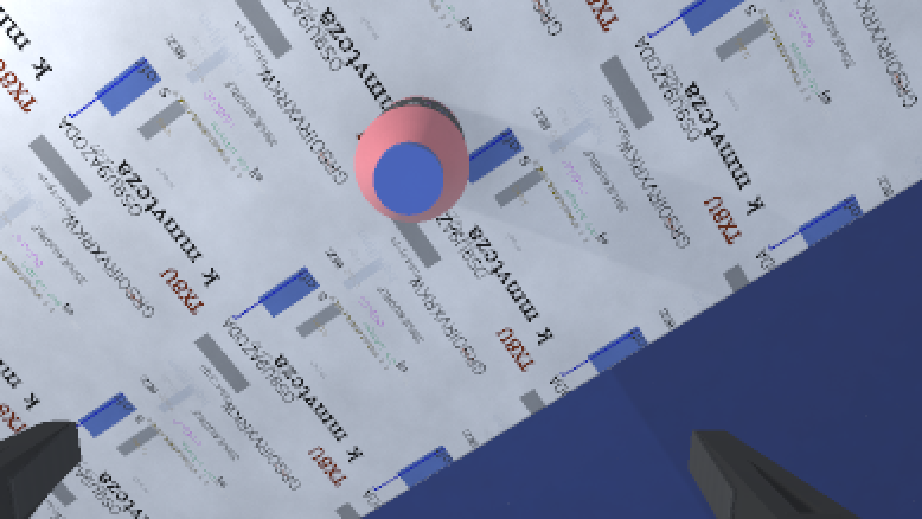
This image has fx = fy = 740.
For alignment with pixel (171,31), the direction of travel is left.
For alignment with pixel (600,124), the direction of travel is right.
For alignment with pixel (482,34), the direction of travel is right.
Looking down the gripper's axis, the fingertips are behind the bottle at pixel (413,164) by 227 millimeters.
